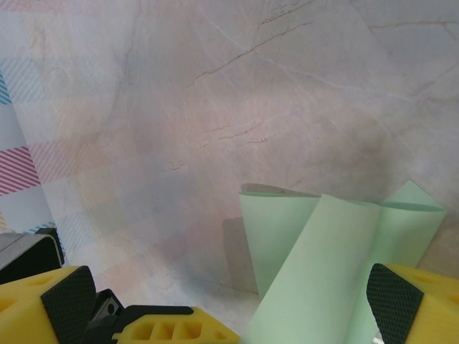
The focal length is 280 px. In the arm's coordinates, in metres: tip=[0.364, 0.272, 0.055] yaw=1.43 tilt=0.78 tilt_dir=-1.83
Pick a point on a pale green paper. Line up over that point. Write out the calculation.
Pale green paper: pixel (306, 304)
Where the gripper would land: (299, 227)
Gap right in the picture: about 0.014 m
Gap up in the picture: about -0.022 m
Picture right, in the arm's axes = (cos(yaw), sin(yaw)) = (cos(1.43), sin(1.43)) = (0.140, 0.990)
Picture up, in the arm's axes = (-sin(yaw), cos(yaw)) = (-0.990, 0.140)
Move = gap right * picture right + gap up * picture up = 0.014 * (0.140, 0.990) + (-0.022) * (-0.990, 0.140) = (0.024, 0.011) m
Goal = tip + move = (0.364, 0.272) + (0.024, 0.011) = (0.388, 0.283) m
Length of the move = sqrt(0.024^2 + 0.011^2) = 0.026 m
Lined up to begin with (within 0.02 m)? 0.026 >= 0.02, so no
